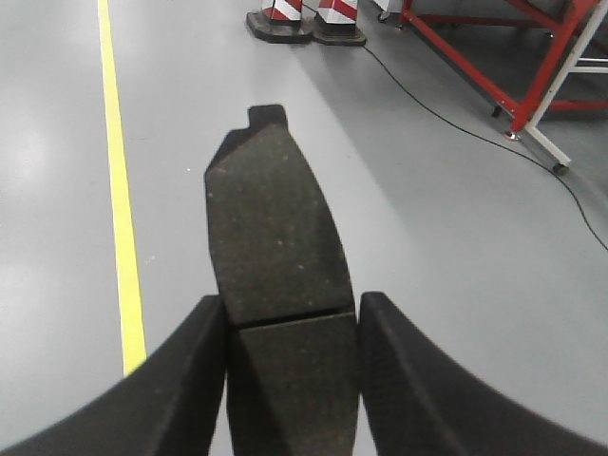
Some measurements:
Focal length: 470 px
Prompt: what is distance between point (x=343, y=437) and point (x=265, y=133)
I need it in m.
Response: 0.08

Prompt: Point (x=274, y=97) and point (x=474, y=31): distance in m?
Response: 1.99

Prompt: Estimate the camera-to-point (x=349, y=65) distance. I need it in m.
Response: 2.75

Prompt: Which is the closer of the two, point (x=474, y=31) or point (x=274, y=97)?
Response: point (x=274, y=97)

